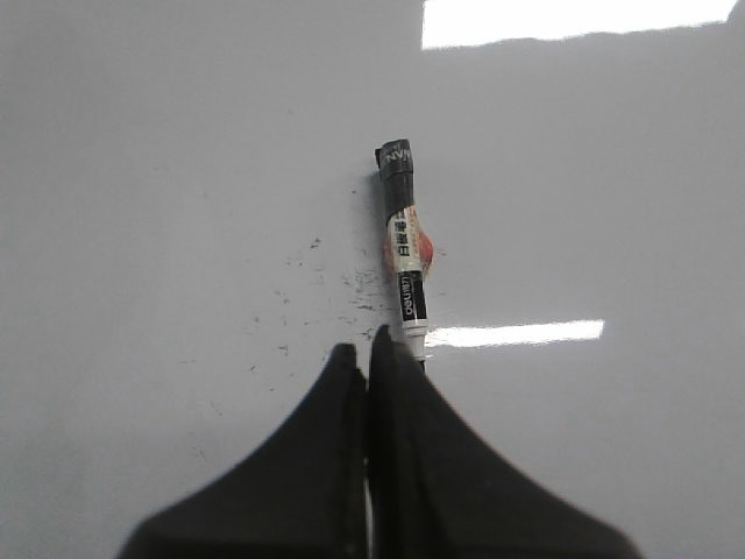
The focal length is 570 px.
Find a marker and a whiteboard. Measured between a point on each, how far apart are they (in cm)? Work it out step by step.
Marker: at (404, 245), depth ≈ 32.7 cm
Whiteboard: at (175, 175), depth ≈ 36.5 cm
Gap in the image plane ≈ 15.1 cm
Depth gap = 36.5 - 32.7 = 3.8 cm
Distance = sqrt(gap in the image plane^2 + depth gap^2) = sqrt(15.1^2 + 3.8^2) = 15.6 cm
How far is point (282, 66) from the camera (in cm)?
38.1
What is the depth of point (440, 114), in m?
0.373
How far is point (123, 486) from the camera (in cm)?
32.6
